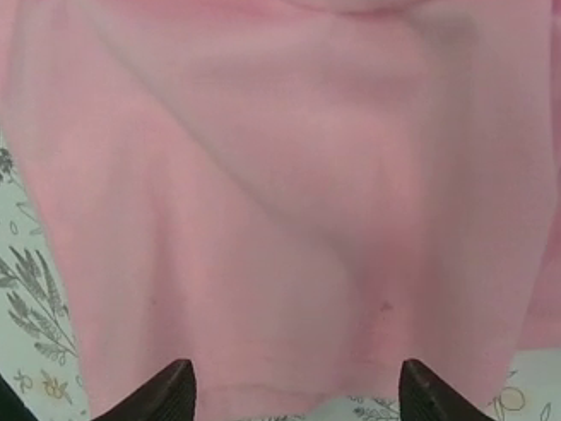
Compute the depth of the point at (447, 24) in camera coordinates. Report lengths in metres. Roughly is fine.
0.20 m

Tell me whether the point at (81, 298) is closer to the camera than the pink t-shirt near (336, 144). Write 1 for yes and 0 for no.
0

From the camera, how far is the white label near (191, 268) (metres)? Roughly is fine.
white label not visible

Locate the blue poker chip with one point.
not in this picture

